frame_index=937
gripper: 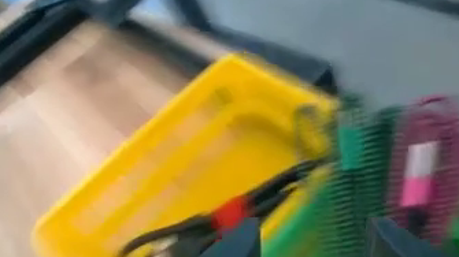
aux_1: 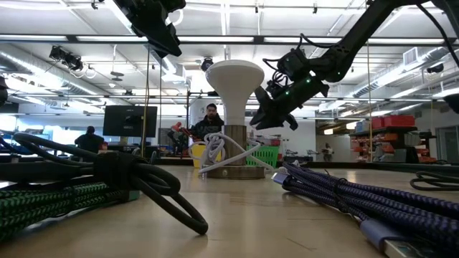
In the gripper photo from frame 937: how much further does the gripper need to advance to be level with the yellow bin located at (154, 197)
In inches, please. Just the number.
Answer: 5.9
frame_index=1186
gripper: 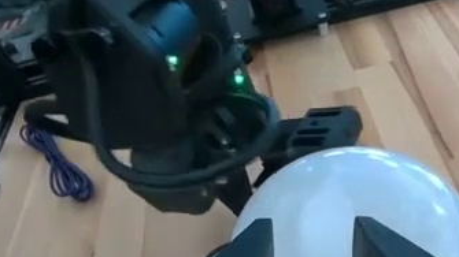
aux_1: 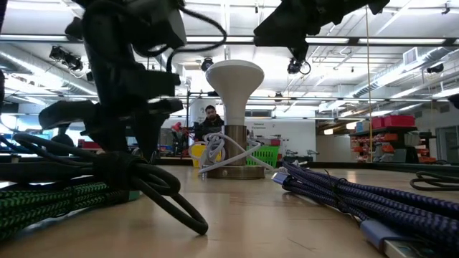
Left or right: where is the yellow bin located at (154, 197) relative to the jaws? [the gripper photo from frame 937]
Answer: left
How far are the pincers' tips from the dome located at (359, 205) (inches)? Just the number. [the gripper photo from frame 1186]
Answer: 2.6
